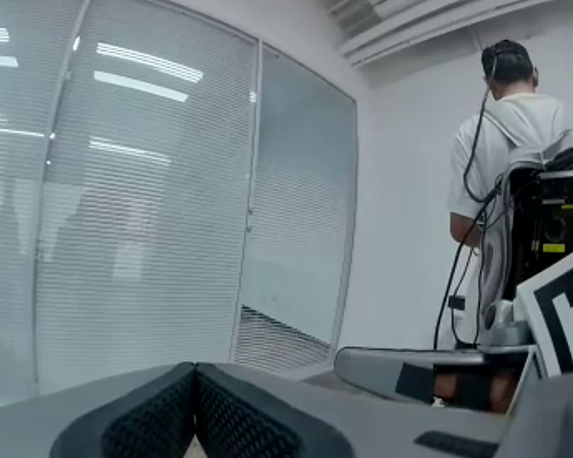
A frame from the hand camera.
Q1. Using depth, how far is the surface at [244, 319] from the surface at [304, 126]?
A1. Looks like 1.38 metres.

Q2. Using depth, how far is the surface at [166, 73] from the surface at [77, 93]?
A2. Looks like 0.49 metres.

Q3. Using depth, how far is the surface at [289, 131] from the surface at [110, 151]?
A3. Looks like 1.17 metres.

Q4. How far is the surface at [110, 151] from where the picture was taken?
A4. The depth is 0.92 metres.

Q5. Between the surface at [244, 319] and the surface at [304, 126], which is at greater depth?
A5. It would be the surface at [304, 126].

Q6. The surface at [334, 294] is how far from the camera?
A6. The camera is 2.06 metres from the surface at [334, 294].

